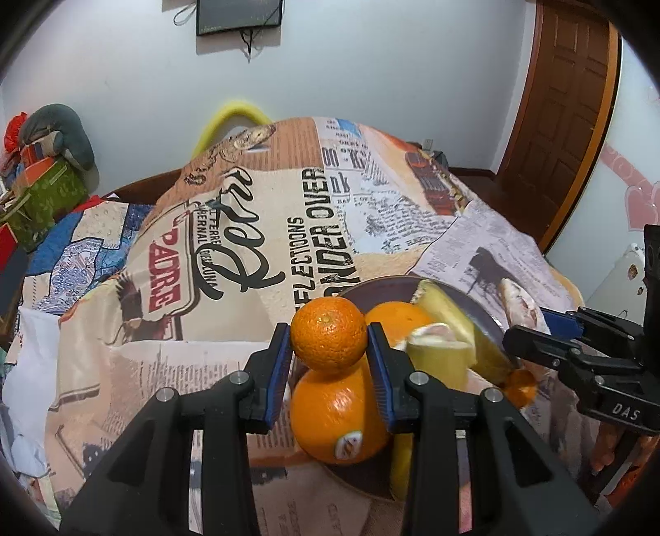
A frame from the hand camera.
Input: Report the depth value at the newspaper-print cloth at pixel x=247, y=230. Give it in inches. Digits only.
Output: 12.8
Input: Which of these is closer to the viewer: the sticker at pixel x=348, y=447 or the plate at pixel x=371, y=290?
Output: sticker
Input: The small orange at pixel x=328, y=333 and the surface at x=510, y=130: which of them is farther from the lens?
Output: surface at x=510, y=130
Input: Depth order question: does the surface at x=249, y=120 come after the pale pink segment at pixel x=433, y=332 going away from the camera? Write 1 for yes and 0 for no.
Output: 1
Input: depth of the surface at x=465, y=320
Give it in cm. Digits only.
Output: 17.8
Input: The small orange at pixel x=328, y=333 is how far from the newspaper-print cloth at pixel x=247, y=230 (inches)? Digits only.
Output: 10.2
